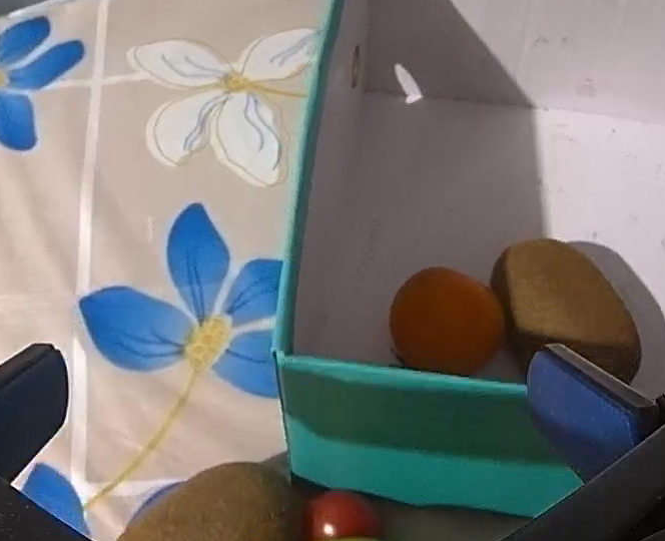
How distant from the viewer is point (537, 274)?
27.0cm

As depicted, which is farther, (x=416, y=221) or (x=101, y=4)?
(x=101, y=4)

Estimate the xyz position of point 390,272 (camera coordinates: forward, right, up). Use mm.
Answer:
(312, 24, -1)

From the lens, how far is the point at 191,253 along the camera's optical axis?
12.48 inches

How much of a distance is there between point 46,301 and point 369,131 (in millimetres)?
168

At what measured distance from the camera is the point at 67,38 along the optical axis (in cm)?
39.4

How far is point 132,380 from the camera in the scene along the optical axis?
0.934ft

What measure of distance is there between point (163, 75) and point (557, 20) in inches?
7.95

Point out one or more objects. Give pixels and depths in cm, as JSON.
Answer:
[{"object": "cherry tomato", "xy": [339, 517], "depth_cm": 23.7}, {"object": "kiwi", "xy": [213, 512], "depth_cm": 22.3}]

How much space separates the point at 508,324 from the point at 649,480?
7.57 inches

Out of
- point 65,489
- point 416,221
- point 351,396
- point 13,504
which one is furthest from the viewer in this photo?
point 416,221

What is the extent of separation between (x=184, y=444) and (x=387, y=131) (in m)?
0.175

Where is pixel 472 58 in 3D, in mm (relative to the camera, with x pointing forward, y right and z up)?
(343, 67, 99)

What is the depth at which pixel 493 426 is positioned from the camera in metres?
0.182

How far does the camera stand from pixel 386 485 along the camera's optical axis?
0.777 ft

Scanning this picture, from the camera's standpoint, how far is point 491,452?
199 millimetres

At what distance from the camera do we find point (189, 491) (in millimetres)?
230

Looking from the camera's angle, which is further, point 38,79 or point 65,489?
point 38,79
